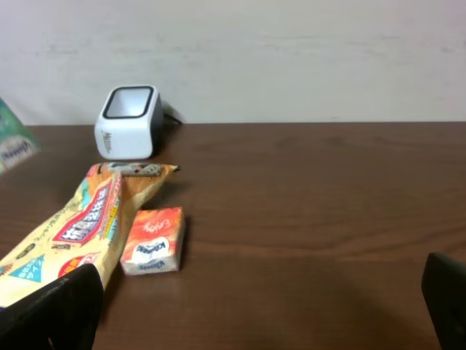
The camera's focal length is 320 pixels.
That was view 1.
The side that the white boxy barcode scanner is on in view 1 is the left.
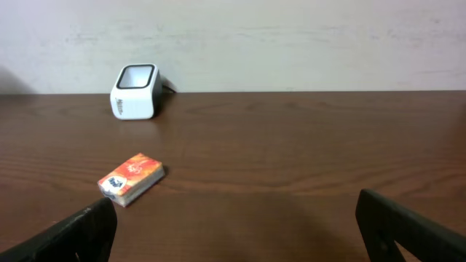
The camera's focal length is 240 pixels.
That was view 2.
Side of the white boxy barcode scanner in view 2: left.
